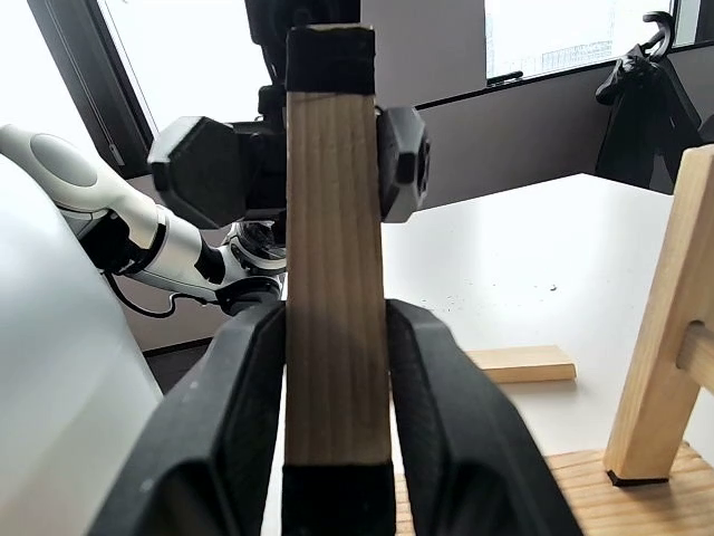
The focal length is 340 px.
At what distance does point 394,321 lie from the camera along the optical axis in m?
0.09

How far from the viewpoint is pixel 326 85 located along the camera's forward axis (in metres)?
0.11

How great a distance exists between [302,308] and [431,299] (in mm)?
427

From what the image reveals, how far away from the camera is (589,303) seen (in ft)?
1.37

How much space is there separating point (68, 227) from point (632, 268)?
646 mm

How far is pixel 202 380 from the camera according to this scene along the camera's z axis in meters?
0.06

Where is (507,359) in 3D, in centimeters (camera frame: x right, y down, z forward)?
(16.7, 7.6, 35.7)

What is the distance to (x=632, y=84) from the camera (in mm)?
1037

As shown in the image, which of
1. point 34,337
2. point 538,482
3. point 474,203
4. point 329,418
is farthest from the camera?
point 474,203

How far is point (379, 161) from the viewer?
107mm

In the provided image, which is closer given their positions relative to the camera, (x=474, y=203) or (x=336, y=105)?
(x=336, y=105)

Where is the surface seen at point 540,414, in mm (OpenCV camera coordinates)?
(173, 115, 305)

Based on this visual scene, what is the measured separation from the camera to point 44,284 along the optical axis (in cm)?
22.5

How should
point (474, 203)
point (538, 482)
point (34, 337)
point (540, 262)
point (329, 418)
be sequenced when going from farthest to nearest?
1. point (474, 203)
2. point (540, 262)
3. point (34, 337)
4. point (329, 418)
5. point (538, 482)

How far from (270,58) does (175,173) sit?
3.04 inches

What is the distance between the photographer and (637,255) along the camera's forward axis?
48.1cm

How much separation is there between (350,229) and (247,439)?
0.204 feet

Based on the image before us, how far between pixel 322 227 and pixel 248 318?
3.5 cm

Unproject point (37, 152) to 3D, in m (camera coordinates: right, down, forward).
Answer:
(-0.244, -0.106, 0.262)

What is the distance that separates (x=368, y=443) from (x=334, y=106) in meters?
0.10

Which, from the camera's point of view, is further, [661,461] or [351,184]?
[661,461]

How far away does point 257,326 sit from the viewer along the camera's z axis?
0.253ft
